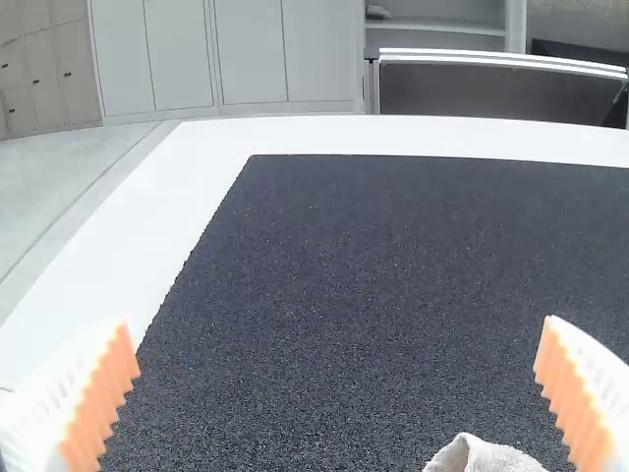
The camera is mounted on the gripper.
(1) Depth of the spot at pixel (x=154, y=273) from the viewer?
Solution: 566 millimeters
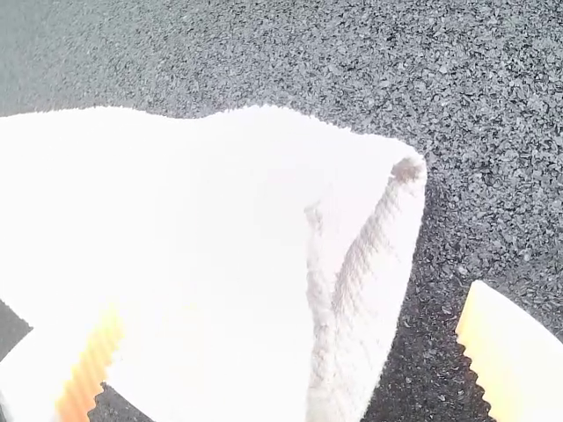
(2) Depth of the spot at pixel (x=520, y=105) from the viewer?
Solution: 111 millimeters
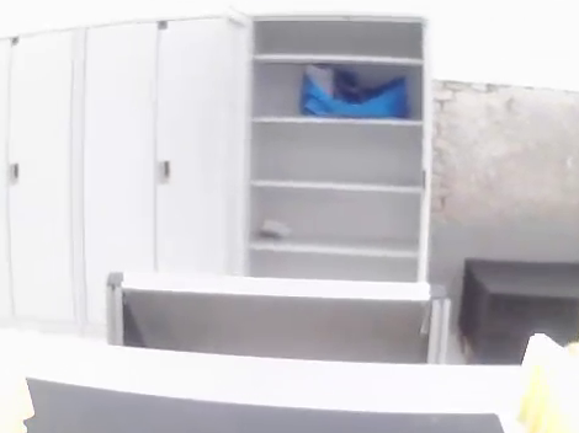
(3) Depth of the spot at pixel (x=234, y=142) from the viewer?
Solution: 3568 millimeters
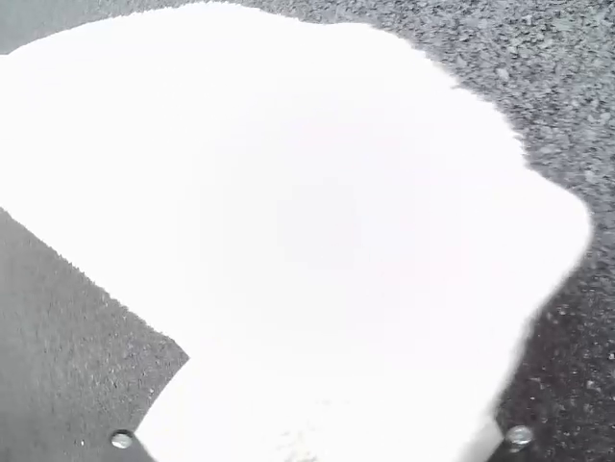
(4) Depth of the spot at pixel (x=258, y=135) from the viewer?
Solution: 141 millimeters
